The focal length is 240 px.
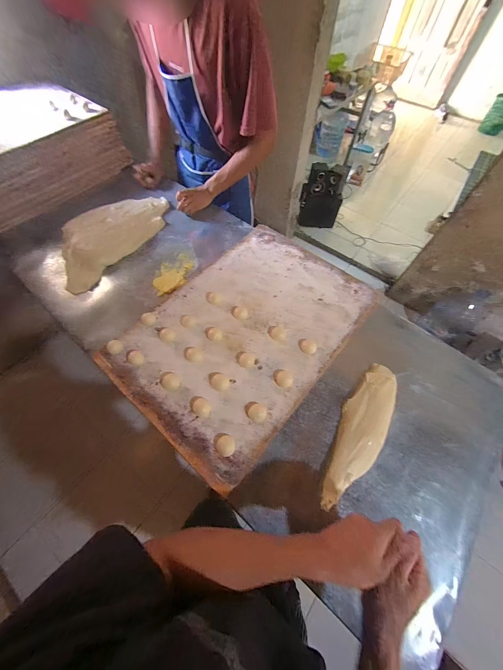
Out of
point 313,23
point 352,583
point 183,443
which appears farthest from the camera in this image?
point 313,23

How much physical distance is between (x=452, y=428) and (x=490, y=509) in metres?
1.416

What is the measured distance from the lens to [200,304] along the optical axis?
63.3 centimetres

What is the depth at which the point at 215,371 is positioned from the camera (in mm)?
548

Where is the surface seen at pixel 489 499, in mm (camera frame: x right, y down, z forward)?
(1331, 921, 1351)

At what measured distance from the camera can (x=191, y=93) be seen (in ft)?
2.305

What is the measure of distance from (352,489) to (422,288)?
1638 mm

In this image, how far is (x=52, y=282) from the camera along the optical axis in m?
0.714

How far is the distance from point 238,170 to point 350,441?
88.0 cm

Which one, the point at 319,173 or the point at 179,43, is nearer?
the point at 179,43

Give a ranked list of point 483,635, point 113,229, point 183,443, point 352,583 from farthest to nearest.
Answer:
point 483,635, point 113,229, point 183,443, point 352,583

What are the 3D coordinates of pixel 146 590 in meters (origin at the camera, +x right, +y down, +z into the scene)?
(-0.112, 0.270, 0.256)

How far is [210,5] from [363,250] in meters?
1.826

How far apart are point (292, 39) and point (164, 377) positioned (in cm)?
168.1

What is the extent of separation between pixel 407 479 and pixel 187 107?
114.8 centimetres

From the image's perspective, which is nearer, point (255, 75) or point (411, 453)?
point (411, 453)

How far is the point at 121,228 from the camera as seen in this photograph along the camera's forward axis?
31.08 inches

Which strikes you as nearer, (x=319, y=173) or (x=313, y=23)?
(x=313, y=23)

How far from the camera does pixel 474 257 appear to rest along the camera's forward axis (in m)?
1.407

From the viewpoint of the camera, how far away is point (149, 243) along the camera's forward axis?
0.799 m

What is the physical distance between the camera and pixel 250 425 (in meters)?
0.492

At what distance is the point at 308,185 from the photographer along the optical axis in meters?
1.905

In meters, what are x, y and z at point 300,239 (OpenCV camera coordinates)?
(0.430, -0.841, 2.126)
